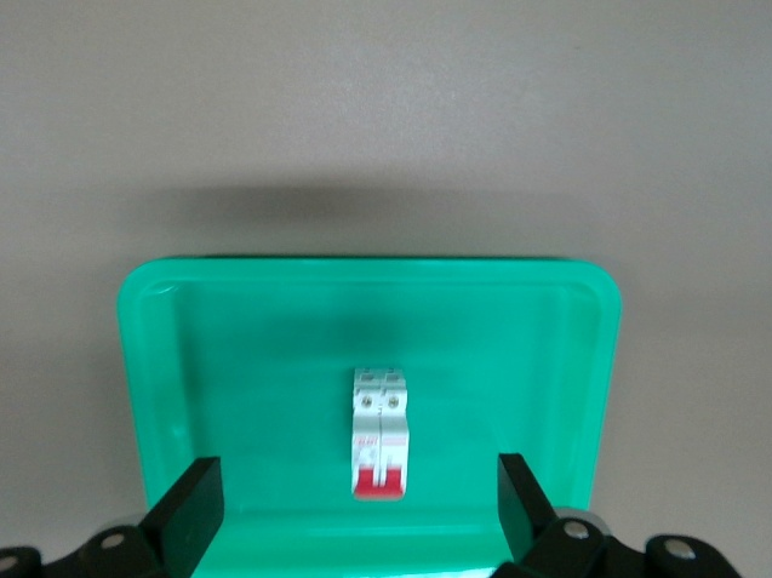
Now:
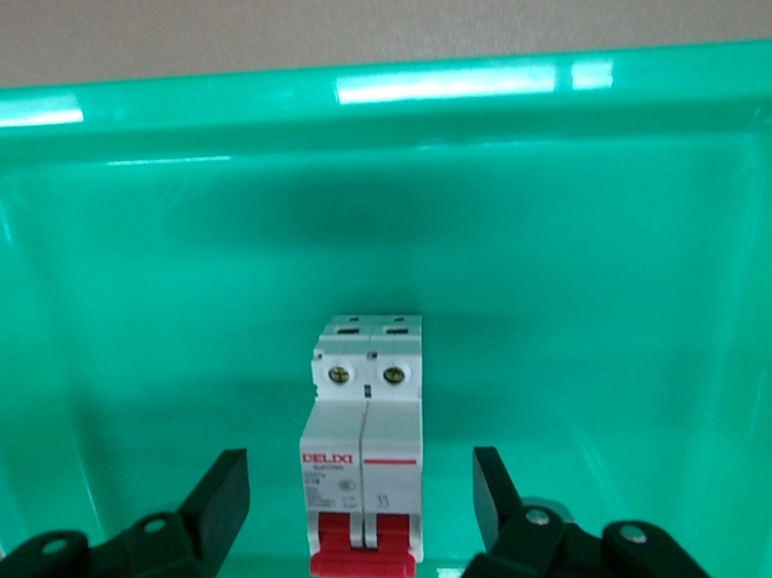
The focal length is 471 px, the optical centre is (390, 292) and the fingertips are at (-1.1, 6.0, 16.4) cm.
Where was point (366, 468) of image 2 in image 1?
[382, 446]
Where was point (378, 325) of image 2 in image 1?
[381, 374]
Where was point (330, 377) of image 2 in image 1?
[363, 403]
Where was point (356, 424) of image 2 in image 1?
[377, 425]
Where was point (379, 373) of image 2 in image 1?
[386, 402]
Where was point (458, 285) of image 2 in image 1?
[422, 353]
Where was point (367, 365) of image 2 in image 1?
[380, 398]
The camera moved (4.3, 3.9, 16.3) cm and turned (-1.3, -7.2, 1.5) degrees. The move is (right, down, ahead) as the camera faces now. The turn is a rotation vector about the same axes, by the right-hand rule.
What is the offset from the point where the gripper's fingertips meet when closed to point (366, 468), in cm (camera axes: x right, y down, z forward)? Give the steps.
In image 1: (382, 446)
Lens distortion: small
With the camera's turn undone = (382, 446) rotated by (1.3, 7.2, -1.5) degrees = (445, 435)
Disparity in x = 445 - 366 = 79 px
Pixels from centre = 445 - 390 = 55 px
Depth = (focal length · move right - pixels from centre · move ahead) / disparity = (471 · 4.3 - 55 · 16.3) / 79 = (2025.3 - 896.5) / 79 = 1128.8 / 79 = 14.3 cm
Right of the camera = (x - centre x) · depth / focal length = (366 - 390) · 14.3 / 471 = -0.7 cm
Down from the camera = (y - centre y) · depth / focal length = (468 - 292) · 14.3 / 471 = 5.3 cm
From the fingertips = (right, down, depth) - fingertips = (-0.7, 5.3, 14.3) - (-1.1, 6.0, 16.4) = (0.4, -0.7, -2.1) cm
Between the fingers? yes
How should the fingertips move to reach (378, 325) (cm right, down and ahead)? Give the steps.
In image 1: (381, 374)
Lens distortion: small
With the camera's turn undone = (381, 374) rotated by (1.3, 7.2, -1.5) degrees = (442, 363)
Disparity in x = 442 - 378 = 64 px
Pixels from centre = 442 - 390 = 52 px
Depth = (focal length · move right - pixels from centre · move ahead) / disparity = (471 · 4.3 - 52 · 16.3) / 64 = (2025.3 - 847.6) / 64 = 1177.7 / 64 = 18.4 cm
Right of the camera = (x - centre x) · depth / focal length = (378 - 390) · 18.4 / 471 = -0.5 cm
Down from the camera = (y - centre y) · depth / focal length = (325 - 292) · 18.4 / 471 = 1.3 cm
From the fingertips = (right, down, depth) - fingertips = (-0.5, 1.3, 18.4) - (-1.1, 6.0, 16.4) = (0.6, -4.7, 2.0) cm
Between the fingers? no
